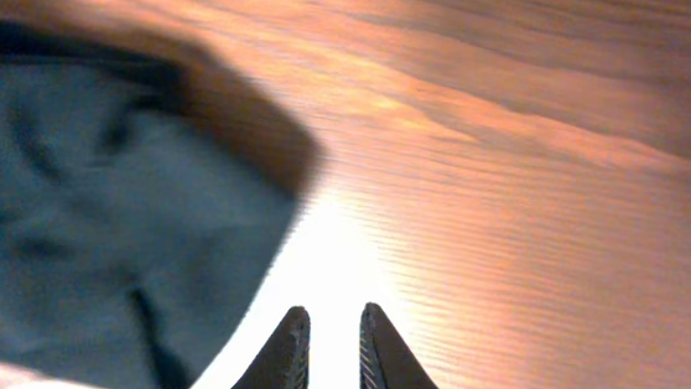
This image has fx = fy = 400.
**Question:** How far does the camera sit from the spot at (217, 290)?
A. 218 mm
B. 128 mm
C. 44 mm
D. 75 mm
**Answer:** A

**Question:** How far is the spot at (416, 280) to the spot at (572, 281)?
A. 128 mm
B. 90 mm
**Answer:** B

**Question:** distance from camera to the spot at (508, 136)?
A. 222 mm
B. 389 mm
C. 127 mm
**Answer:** A

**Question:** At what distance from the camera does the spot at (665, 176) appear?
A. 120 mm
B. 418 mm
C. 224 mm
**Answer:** C

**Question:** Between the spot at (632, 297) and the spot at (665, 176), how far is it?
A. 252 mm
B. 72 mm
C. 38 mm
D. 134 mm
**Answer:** B

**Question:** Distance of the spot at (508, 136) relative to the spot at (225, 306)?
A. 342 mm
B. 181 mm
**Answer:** B

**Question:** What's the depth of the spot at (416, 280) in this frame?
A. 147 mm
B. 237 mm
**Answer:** B

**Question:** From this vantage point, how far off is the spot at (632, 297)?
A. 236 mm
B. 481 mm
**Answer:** A

